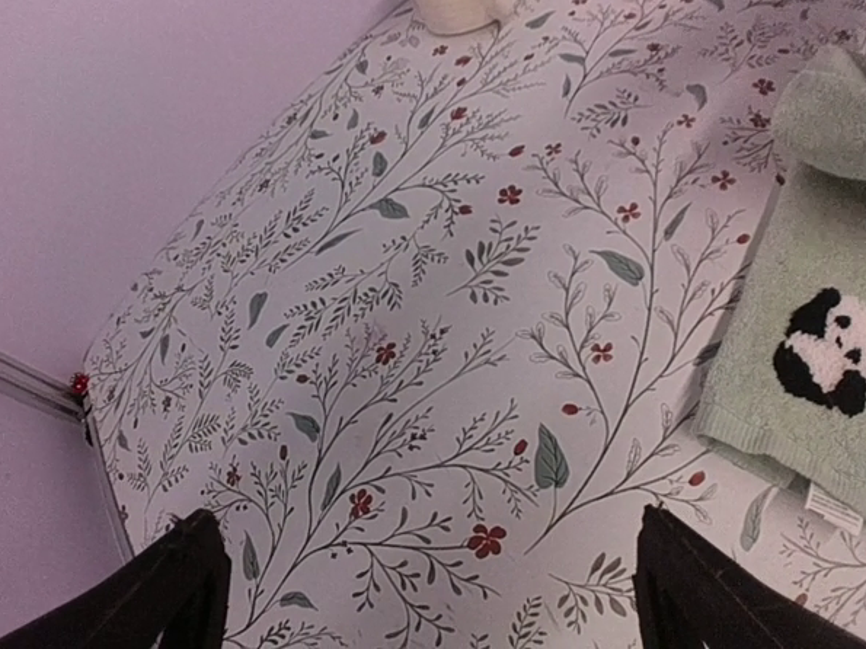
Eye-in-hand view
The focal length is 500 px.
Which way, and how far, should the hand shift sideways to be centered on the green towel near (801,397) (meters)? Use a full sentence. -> For the fingers to line up with the green towel near (801,397), the hand should shift 0.166 meters to the right.
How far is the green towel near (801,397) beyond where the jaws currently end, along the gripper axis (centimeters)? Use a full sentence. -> The approach depth from the fingertips to the green towel near (801,397) is about 7.7 centimeters.
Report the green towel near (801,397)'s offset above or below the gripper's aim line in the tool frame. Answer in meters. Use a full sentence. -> The gripper's vertical error to the green towel near (801,397), expressed in its own frame, is 0.031 meters down.
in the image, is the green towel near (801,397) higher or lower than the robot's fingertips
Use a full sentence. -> In the image, the green towel near (801,397) appears higher than the robot's fingertips.
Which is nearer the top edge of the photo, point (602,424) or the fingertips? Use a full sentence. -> Point (602,424) is closer to the top edge than the fingertips.
